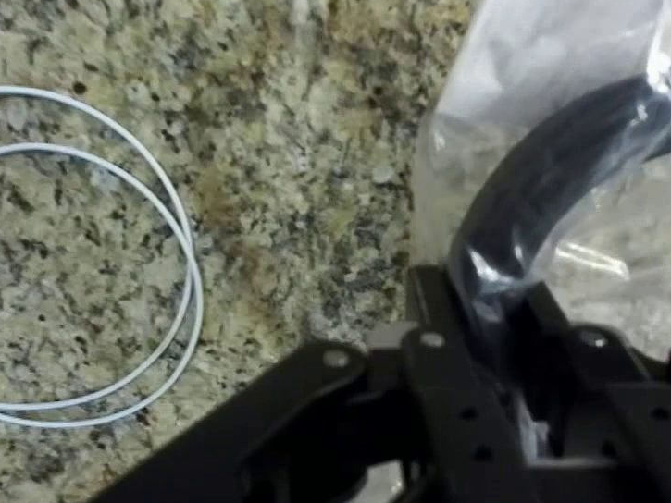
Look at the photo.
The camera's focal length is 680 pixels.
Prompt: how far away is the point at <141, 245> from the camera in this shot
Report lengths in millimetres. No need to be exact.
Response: roughly 310 mm

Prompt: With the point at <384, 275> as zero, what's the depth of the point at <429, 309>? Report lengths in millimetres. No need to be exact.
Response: roughly -162 mm

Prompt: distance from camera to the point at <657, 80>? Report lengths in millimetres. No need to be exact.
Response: roughly 147 mm

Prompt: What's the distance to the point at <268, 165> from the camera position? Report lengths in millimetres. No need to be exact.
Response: roughly 295 mm

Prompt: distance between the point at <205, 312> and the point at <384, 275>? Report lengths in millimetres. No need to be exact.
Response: roughly 86 mm

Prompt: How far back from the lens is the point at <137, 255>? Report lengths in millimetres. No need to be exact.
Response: roughly 312 mm

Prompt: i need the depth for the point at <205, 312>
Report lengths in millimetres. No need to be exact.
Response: roughly 318 mm

